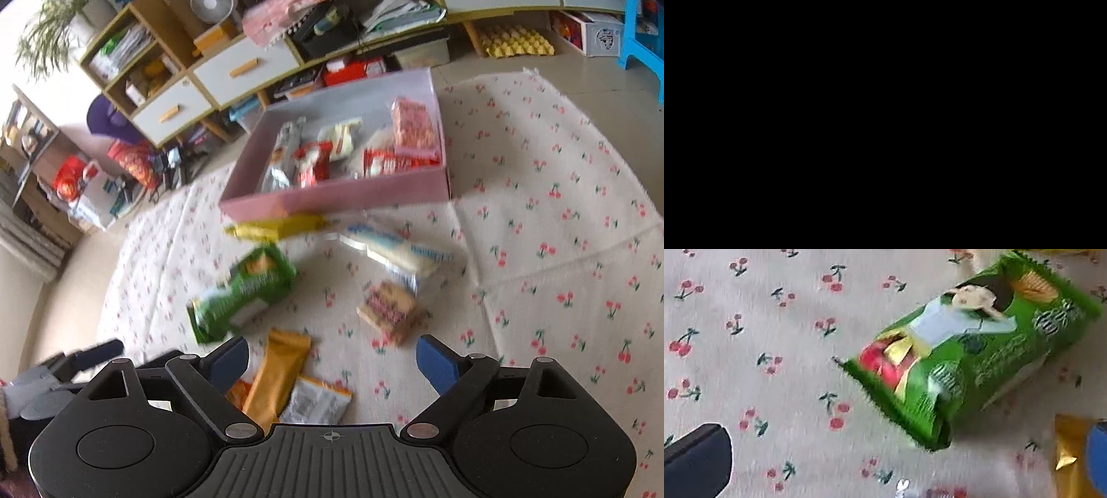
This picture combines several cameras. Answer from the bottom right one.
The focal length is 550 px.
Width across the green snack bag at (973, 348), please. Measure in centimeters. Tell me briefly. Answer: The green snack bag at (973, 348): about 4.9 centimetres.
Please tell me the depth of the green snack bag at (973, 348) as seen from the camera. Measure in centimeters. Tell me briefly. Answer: 21.4 centimetres, roughly.
